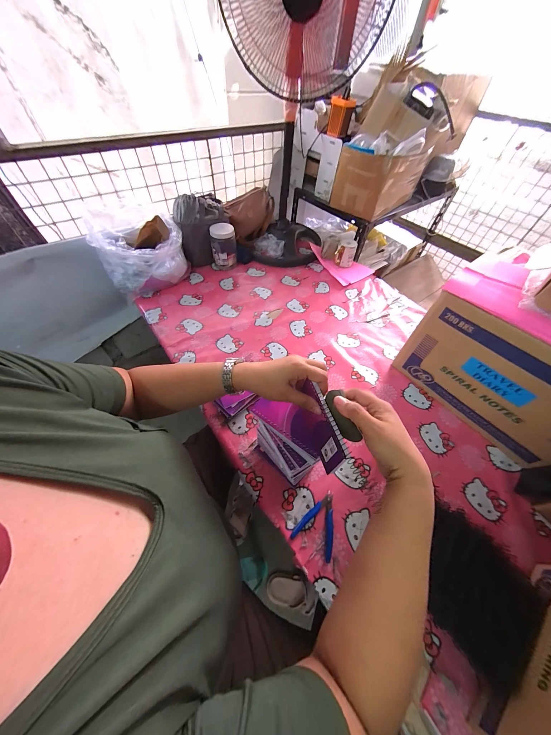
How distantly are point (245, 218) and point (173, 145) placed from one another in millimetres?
325

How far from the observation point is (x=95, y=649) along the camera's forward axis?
0.453 ft

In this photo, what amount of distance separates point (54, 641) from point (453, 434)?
784 millimetres

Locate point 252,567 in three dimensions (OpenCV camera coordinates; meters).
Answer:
(-0.076, 0.655, 0.787)

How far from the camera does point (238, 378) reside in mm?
352

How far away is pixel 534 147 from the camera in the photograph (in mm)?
1096

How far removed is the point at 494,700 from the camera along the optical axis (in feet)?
1.148

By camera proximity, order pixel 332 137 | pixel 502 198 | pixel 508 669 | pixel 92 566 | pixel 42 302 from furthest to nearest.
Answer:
pixel 502 198
pixel 332 137
pixel 42 302
pixel 508 669
pixel 92 566

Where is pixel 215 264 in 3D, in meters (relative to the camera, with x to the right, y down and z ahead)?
(-0.258, -0.438, 1.026)

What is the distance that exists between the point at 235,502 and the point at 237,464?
669mm

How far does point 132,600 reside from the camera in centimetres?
16.8

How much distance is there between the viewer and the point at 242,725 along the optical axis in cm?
15.4

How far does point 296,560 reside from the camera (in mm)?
465

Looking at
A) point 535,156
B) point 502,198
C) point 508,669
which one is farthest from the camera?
point 502,198

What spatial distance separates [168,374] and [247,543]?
3.311 feet

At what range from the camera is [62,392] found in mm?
253

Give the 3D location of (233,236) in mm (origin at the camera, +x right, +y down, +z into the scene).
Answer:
(-165, -509, 932)

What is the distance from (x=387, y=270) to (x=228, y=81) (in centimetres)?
199.2

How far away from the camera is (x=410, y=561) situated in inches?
9.30

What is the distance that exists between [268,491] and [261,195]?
117.2 centimetres

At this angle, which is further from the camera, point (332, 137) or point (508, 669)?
point (332, 137)

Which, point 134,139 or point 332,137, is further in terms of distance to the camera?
point 332,137

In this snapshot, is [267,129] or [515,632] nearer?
[515,632]
